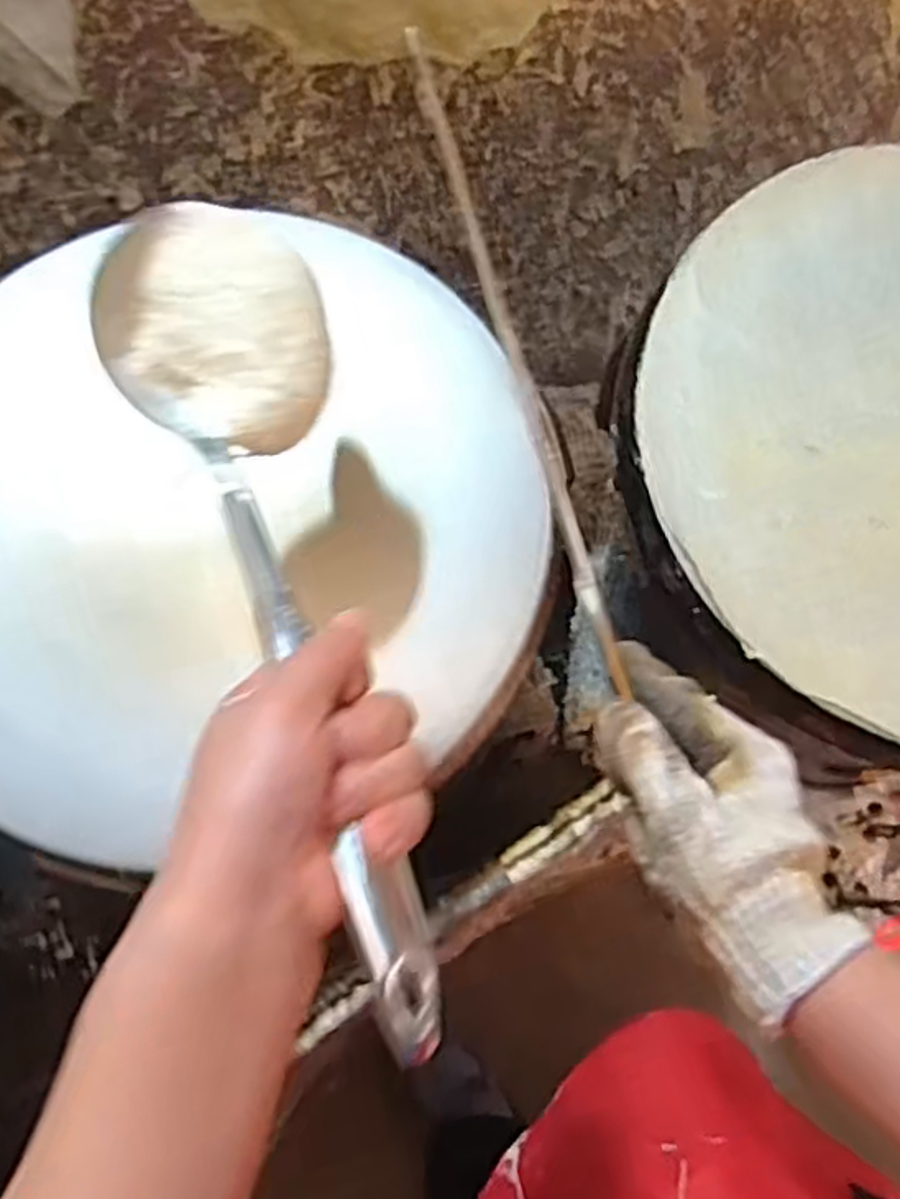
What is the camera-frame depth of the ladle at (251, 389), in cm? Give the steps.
Edge pixels: (110, 246), (441, 1035)
Real size across the view ~ 32.3 cm
Size in pixels = sqrt((441 - 110)**2 + (1035 - 246)**2) = 856 px
Focal length ~ 980 px
Distance = focal length * real size / size in pixels = 980 * 32.3 / 856 = 37.0 cm
